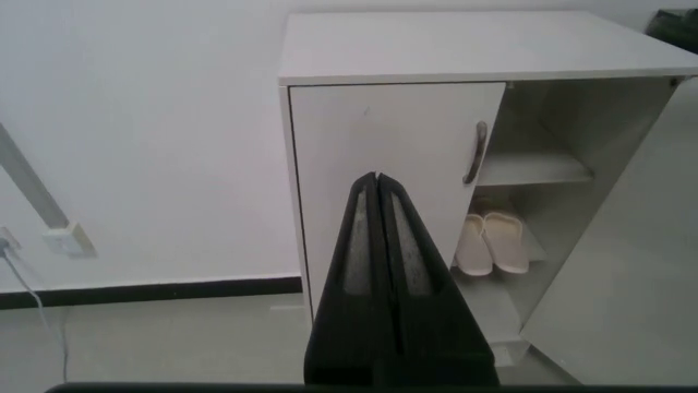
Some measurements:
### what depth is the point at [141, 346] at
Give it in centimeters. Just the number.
92.1

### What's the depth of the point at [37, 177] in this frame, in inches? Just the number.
28.4

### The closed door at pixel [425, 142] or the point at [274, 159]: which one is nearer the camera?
closed door at pixel [425, 142]

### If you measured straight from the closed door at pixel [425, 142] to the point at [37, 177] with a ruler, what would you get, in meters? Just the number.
0.779

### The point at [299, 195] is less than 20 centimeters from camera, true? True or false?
false

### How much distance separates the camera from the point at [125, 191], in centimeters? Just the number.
76.6

